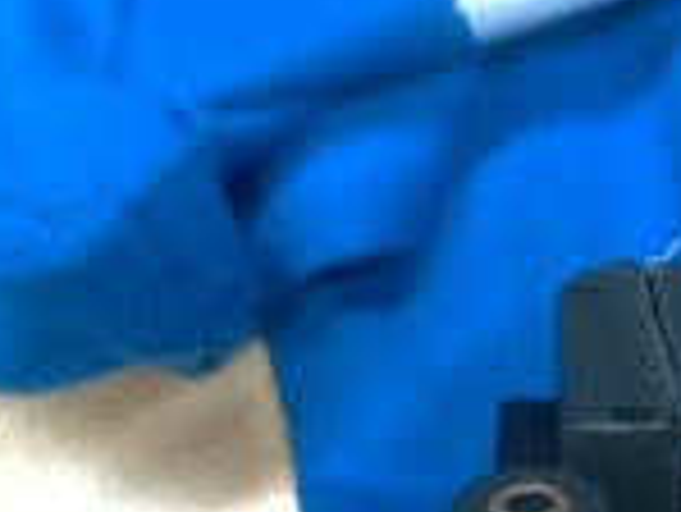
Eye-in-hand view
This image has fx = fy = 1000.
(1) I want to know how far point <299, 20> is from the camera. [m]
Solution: Close to 0.120 metres.
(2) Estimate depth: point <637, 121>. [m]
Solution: Roughly 0.115 metres from the viewpoint.
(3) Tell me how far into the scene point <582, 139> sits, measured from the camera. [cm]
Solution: Approximately 11.6 centimetres.
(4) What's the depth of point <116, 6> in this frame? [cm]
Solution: Somewhere near 14.0 centimetres.
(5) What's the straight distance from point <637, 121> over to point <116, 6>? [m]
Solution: roughly 0.070 metres
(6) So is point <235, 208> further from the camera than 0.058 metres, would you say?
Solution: yes
